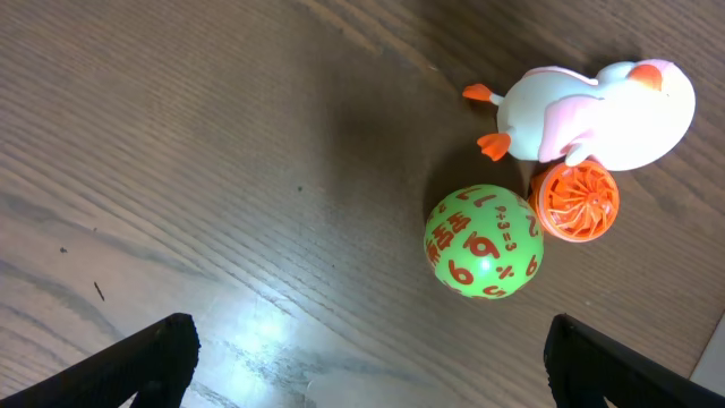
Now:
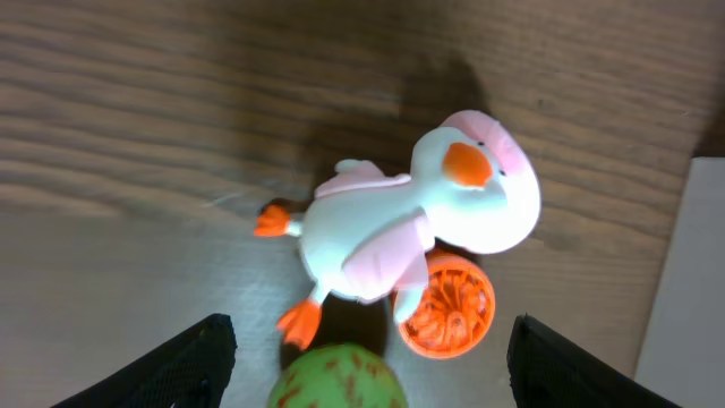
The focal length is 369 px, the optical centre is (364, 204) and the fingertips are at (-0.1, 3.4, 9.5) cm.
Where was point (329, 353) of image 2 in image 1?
[492, 188]
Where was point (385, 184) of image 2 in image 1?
[583, 78]
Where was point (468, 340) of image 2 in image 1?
[591, 229]
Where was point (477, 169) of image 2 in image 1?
[657, 80]
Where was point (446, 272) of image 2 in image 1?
[590, 171]
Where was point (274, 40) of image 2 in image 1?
out of view
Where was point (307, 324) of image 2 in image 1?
[499, 148]
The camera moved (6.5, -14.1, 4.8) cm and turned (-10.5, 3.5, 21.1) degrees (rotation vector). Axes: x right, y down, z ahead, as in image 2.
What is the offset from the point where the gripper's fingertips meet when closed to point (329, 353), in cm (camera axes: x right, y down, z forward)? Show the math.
Match in image 1: (492, 188)
Lens distortion: small
Without the rotation = (492, 188) rotated by (10.5, -3.5, -21.1) degrees = (445, 79)
Parallax in y = 79 − 353 = -274 px
Pixels from centre = 79 − 204 = -125 px
Depth = (focal length × move down − pixels from centre × move ahead) ÷ parallax = (369 × (-14.1) − (-125) × 4.8) ÷ (-274) = (-5202.9 − (-600)) ÷ (-274) = -4602.9 ÷ (-274) = 16.8 cm
Right of the camera = (x − centre x) × depth ÷ focal length = (329 − 364) × 16.8 ÷ 369 = -1.6 cm
Down from the camera = (y − centre y) × depth ÷ focal length = (353 − 204) × 16.8 ÷ 369 = 6.8 cm
Offset = (right, down, depth) − fingertips = (-1.6, 6.8, 16.8) − (-0.1, 3.4, 9.5) = (-1.5, 3.4, 7.3) cm
Between the fingers? no
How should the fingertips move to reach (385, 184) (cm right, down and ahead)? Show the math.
Match in image 1: (583, 78)
Lens distortion: small
Without the rotation = (583, 78) rotated by (10.5, -3.5, -21.1) degrees = (498, -71)
Parallax in y = -71 − 184 = -255 px
Pixels from centre = -71 − 204 = -275 px
Depth = (focal length × move down − pixels from centre × move ahead) ÷ parallax = (369 × (-14.1) − (-275) × 4.8) ÷ (-255) = (-5202.9 − (-1320)) ÷ (-255) = -3882.9 ÷ (-255) = 15.2 cm
Right of the camera = (x − centre x) × depth ÷ focal length = (385 − 364) × 15.2 ÷ 369 = 0.9 cm
Down from the camera = (y − centre y) × depth ÷ focal length = (184 − 204) × 15.2 ÷ 369 = -0.8 cm
Offset = (right, down, depth) − fingertips = (0.9, -0.8, 15.2) − (-0.1, 3.4, 9.5) = (1.0, -4.2, 5.7) cm
Between the fingers? no
